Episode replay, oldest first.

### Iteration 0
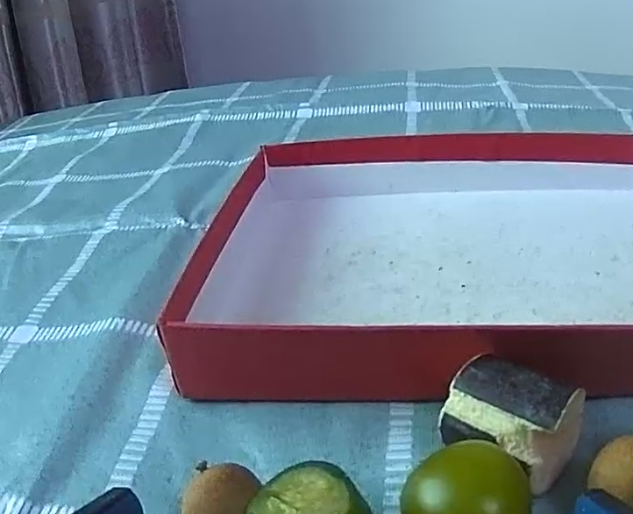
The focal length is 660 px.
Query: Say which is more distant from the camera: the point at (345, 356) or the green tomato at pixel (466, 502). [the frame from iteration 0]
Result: The point at (345, 356).

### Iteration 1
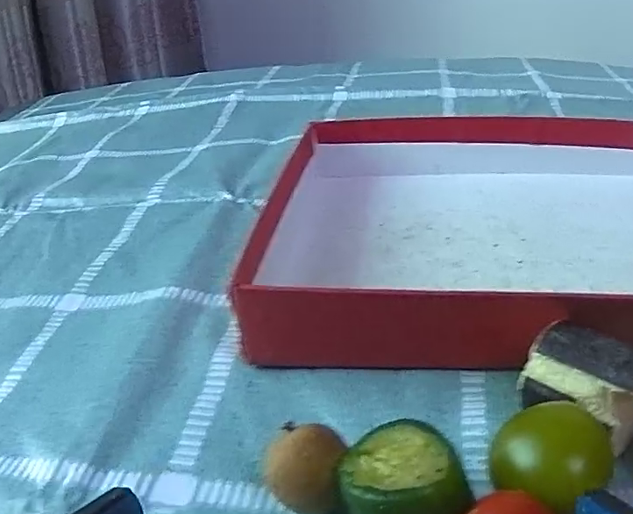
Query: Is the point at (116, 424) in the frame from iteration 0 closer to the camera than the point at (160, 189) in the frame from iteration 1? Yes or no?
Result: Yes.

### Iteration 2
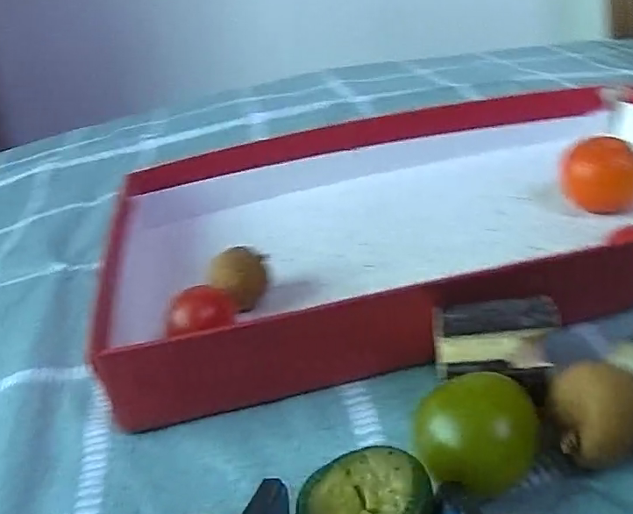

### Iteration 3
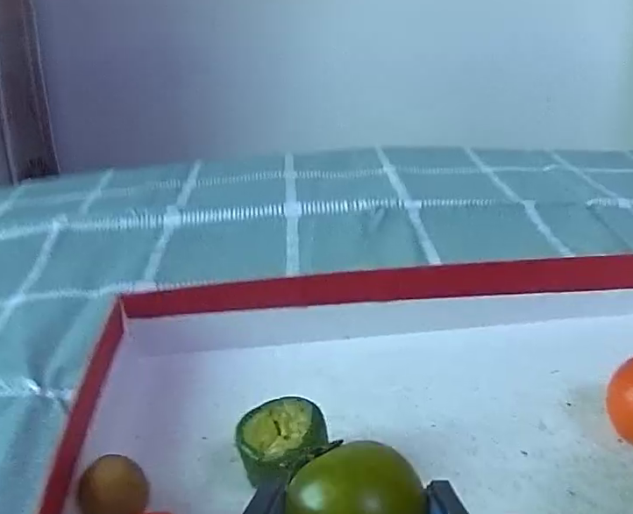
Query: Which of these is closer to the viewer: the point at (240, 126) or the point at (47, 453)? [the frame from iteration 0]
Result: The point at (47, 453).
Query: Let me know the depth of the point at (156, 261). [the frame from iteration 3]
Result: 428 mm.
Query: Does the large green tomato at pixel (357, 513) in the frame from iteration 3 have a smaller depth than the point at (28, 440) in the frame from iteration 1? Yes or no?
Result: Yes.
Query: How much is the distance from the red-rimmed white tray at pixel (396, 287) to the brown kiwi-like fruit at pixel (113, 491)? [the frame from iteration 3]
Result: 172 mm.
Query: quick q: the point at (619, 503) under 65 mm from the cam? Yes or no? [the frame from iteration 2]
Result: No.
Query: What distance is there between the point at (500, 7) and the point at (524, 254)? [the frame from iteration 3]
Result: 771 mm.
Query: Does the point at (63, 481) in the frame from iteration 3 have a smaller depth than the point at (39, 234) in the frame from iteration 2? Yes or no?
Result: Yes.
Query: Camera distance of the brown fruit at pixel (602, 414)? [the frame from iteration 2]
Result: 155 mm.
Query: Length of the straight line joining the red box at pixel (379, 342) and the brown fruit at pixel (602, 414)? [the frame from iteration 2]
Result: 80 mm.
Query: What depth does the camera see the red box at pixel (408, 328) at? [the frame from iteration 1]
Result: 215 mm.
